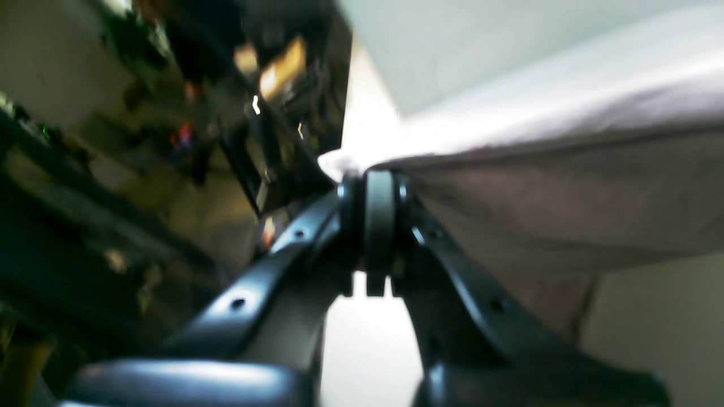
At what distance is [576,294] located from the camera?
0.366 metres

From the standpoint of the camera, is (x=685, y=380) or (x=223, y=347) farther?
(x=685, y=380)

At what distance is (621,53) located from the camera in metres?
0.545

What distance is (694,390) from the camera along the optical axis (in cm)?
27.2

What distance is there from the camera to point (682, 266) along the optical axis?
32.9cm

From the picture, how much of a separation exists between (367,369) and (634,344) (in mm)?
327

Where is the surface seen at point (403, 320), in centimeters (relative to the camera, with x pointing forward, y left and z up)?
(47.1, -5.4, -17.4)

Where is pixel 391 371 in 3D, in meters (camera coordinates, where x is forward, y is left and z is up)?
(0.435, -0.033, -0.234)

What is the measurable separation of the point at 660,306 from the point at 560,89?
0.418m

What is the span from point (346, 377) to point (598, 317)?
1.133ft

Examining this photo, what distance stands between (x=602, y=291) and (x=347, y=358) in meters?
0.360

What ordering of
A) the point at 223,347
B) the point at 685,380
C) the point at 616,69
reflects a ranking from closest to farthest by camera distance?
the point at 223,347 → the point at 685,380 → the point at 616,69

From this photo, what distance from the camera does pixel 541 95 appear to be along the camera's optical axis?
592 millimetres

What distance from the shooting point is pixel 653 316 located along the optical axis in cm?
31.8

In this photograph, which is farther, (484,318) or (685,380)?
(685,380)

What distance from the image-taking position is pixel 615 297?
346mm

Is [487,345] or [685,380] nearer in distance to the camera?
[487,345]

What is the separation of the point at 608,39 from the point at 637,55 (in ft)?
0.269

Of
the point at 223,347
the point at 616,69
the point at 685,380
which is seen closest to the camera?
the point at 223,347

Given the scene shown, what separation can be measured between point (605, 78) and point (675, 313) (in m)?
0.414

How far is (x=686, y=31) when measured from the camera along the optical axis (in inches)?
19.59

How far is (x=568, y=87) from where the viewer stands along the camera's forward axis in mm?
568

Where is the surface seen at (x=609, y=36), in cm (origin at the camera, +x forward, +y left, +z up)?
(58.5, -46.6, 32.9)
